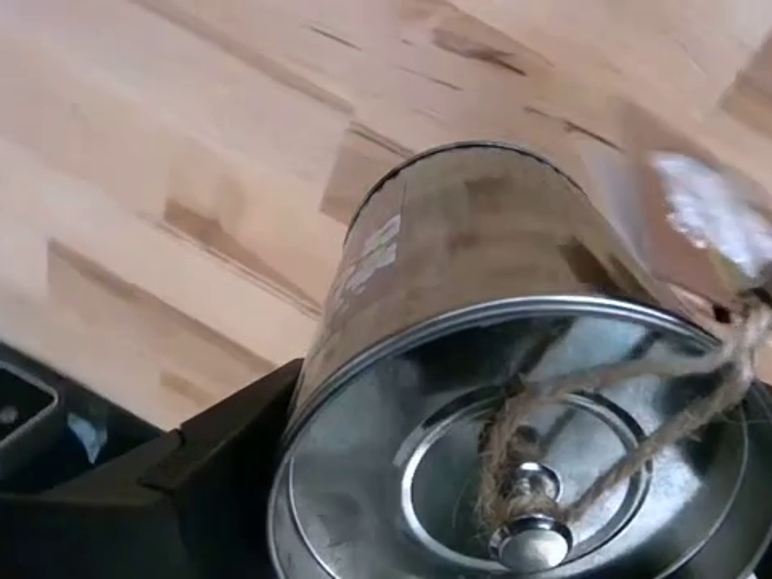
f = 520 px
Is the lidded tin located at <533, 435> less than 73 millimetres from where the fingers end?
Yes.

